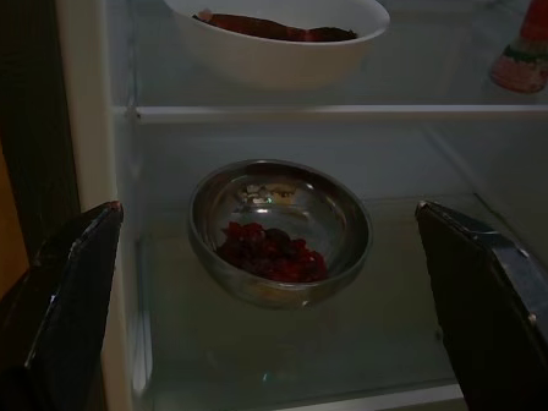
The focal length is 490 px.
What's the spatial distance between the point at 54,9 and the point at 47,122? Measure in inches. 1.4 inches
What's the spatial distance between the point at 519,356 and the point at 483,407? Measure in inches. 0.6 inches
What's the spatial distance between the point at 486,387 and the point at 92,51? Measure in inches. 4.9 inches
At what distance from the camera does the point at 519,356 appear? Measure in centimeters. 7.5 centimeters
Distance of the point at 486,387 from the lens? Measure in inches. 3.3 inches
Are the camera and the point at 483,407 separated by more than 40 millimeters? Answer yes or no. Yes
